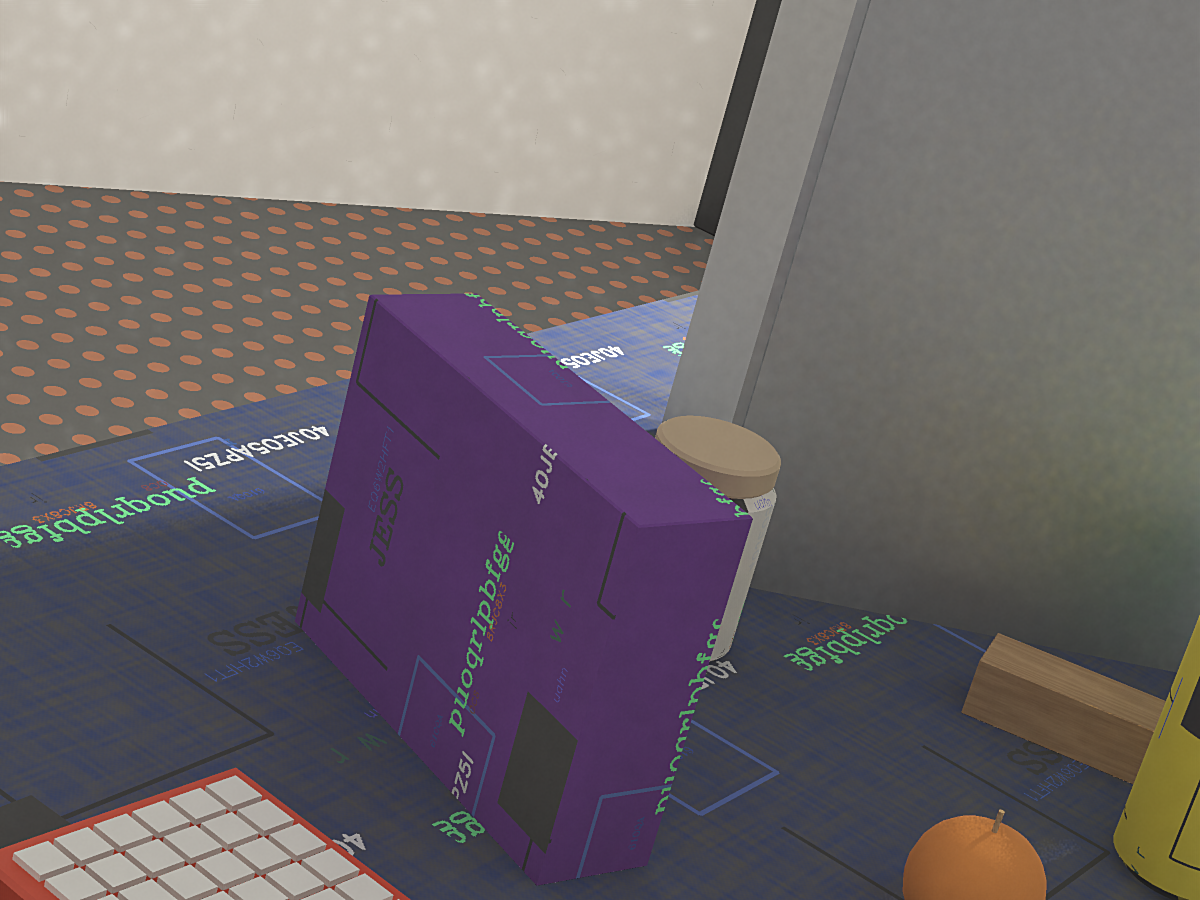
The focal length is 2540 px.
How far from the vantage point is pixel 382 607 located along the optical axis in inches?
44.21

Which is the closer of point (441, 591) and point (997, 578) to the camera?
point (441, 591)

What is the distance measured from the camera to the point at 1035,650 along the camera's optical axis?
1.284m

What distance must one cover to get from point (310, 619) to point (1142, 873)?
1.304ft

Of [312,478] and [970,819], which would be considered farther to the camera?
[312,478]

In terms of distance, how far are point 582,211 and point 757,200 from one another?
2722 millimetres

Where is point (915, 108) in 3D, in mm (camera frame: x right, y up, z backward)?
(153, 166, -1236)

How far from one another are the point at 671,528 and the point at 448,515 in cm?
13.2

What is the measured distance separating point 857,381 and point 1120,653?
22.2 cm

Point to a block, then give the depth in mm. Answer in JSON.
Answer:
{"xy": [1063, 707], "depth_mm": 1249}

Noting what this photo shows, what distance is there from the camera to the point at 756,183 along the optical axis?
1369 mm

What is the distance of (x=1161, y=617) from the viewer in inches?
53.66

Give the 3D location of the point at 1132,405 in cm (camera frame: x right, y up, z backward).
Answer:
(27.4, 2.3, -130.9)

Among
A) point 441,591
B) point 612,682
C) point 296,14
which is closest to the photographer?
point 612,682

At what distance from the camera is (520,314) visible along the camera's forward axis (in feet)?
11.887

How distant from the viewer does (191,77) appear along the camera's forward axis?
3646mm

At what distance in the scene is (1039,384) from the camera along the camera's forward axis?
1302 millimetres

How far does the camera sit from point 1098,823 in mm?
1204
